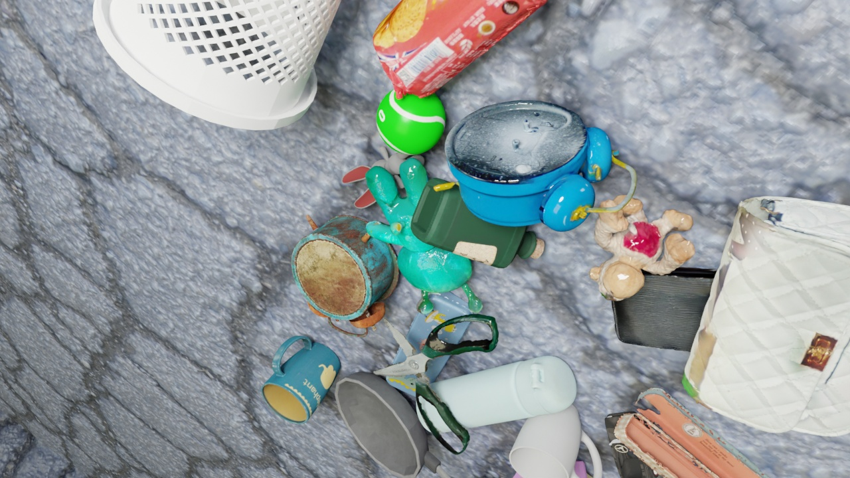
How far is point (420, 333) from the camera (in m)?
0.773
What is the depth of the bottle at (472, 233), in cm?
59.4
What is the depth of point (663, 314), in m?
0.569
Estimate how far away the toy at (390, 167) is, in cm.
65.3
